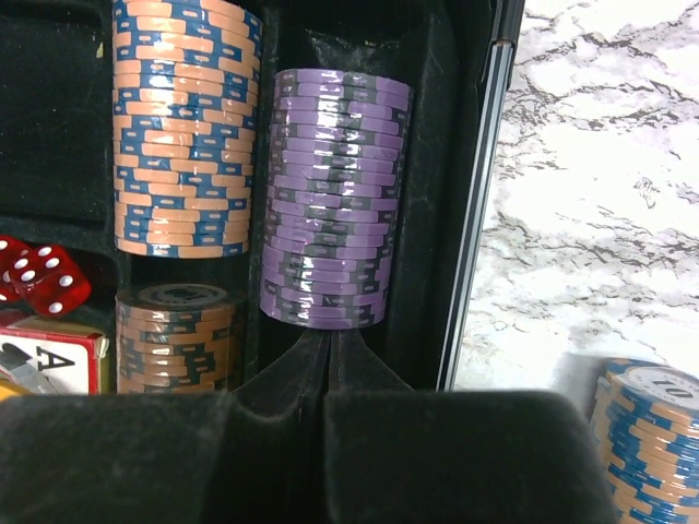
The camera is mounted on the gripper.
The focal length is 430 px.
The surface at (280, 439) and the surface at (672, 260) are 17 centimeters apart.
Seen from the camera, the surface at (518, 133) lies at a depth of 15 centimeters.
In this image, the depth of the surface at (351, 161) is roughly 11 centimeters.
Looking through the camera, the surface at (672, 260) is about 16 centimeters away.
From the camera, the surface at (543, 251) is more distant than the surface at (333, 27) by 3 centimeters.
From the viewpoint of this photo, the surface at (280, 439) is 5 centimeters away.
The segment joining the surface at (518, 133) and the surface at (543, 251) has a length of 4 centimeters.
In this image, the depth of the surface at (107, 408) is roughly 3 centimeters.
